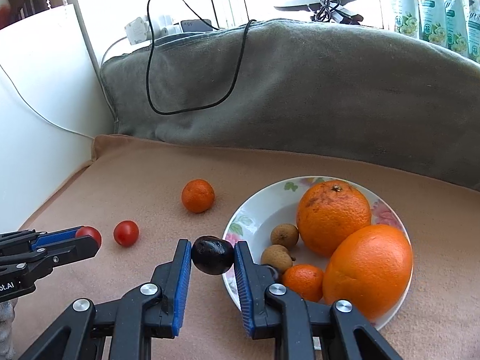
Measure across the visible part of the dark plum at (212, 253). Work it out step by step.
Real size ≈ 2.1 cm
Edges: (205, 273), (219, 238)
Apparent size = √((219 - 205)² + (273 - 238)²) = 38 px
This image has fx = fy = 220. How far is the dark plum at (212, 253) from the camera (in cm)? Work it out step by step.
Distance from the camera = focal length · real size / apparent size = 220 · 2.1 / 38 = 12.2 cm
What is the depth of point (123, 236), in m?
0.247
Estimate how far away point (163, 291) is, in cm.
7.9
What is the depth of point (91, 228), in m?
0.170
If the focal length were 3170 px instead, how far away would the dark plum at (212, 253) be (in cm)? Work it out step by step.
Distance from the camera = focal length · real size / apparent size = 3170 · 2.1 / 38 = 175.2 cm
